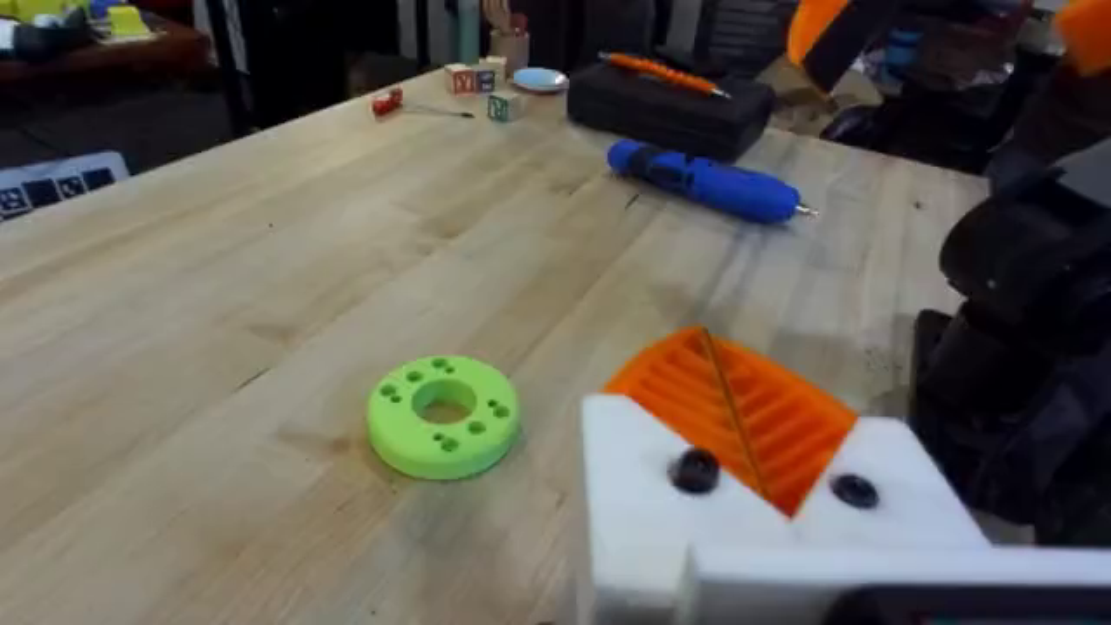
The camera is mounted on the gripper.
Along whichever side is longest, how long is the blue screwdriver (centimetres)? Tell me briefly.
Answer: 23.0cm, roughly.
Please compute the straight-line distance between the black case near (669, 105) and the blue screwdriver near (703, 181). Measure in centimetres. Tell me briefly.
Answer: Looks like 15.4cm.
Is the blue screwdriver more than 3cm wide, edge to edge?
Answer: yep
Find the depth of the black case. Measure in centimetres. Answer in a sentence.
Answer: It's about 75.3cm away.
